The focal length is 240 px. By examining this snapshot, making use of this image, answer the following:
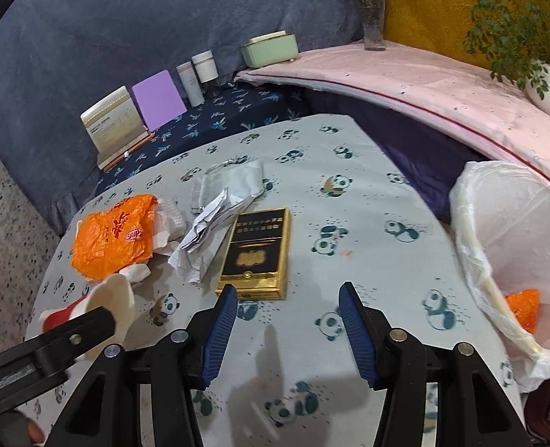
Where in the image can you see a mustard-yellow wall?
(429, 9)

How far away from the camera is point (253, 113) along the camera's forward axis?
2.127 ft

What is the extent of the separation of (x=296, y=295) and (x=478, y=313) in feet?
0.476

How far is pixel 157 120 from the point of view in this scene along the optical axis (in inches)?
29.92

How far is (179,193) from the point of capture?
0.330 meters

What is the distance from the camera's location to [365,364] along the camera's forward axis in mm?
70

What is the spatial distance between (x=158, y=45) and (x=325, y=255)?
970 mm

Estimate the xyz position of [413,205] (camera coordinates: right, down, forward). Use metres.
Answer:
(0.137, -0.019, 0.210)

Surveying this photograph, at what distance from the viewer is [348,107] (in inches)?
24.35

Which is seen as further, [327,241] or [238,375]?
[327,241]

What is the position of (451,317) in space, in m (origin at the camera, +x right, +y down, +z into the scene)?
(0.124, 0.066, 0.126)

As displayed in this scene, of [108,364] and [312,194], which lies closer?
[108,364]

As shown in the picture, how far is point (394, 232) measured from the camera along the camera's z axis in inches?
7.55

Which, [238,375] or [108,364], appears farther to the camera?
[238,375]

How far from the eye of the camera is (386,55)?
644 mm

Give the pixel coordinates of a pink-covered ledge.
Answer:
(421, 82)

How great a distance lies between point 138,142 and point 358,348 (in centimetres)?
83.7

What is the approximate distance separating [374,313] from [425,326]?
8.4 centimetres

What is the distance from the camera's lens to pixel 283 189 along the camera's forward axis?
27.1 cm
